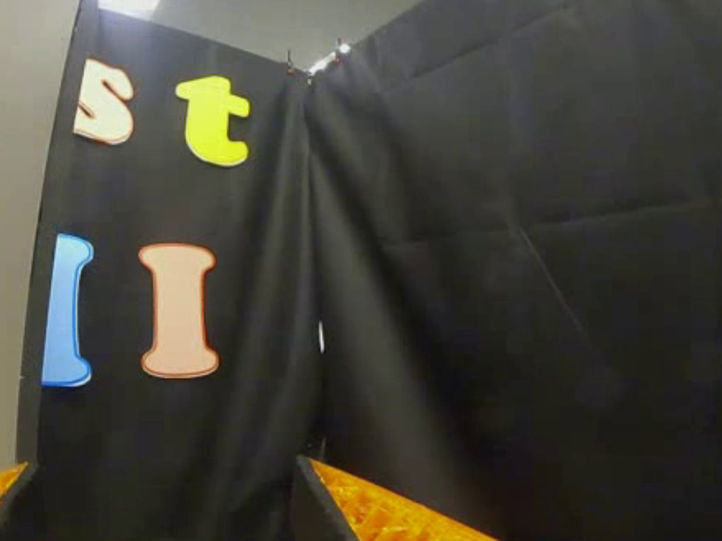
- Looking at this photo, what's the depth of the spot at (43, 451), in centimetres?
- 76.5 cm
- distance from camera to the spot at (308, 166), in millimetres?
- 1241 mm
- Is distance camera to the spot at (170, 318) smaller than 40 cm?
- no
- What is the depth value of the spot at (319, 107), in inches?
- 49.1 in
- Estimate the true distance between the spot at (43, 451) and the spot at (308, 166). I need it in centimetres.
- 92.1 cm
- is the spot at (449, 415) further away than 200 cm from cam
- no
